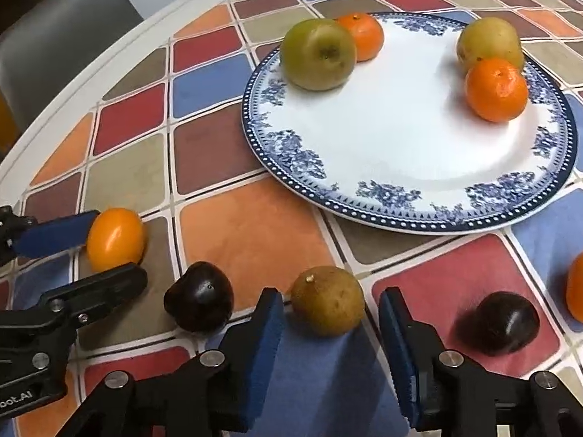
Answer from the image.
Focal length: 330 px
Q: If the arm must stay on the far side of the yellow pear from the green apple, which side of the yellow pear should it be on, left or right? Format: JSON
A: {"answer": "right"}
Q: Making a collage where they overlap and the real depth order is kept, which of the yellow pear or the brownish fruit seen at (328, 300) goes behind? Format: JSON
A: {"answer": "the yellow pear"}
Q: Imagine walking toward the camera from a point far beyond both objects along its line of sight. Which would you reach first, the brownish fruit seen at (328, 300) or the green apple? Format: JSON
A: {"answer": "the green apple"}
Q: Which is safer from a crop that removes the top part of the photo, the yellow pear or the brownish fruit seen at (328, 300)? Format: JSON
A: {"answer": "the brownish fruit"}
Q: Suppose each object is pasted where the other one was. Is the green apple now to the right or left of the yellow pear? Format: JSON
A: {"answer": "right"}
